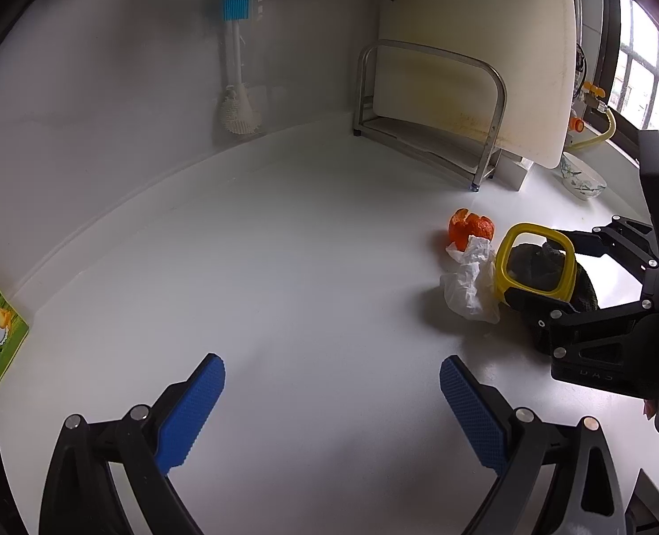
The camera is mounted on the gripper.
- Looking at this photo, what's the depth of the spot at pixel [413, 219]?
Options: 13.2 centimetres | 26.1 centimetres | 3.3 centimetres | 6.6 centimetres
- 26.1 centimetres
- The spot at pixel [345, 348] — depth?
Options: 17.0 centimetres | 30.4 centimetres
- 17.0 centimetres
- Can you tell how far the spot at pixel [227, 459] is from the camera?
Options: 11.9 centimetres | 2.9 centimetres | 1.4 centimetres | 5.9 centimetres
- 11.9 centimetres
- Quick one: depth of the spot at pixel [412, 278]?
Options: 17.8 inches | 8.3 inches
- 8.3 inches
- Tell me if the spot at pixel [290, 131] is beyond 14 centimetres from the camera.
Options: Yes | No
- Yes
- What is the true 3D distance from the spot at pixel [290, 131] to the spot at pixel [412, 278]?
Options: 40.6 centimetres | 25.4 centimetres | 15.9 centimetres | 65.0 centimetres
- 25.4 centimetres
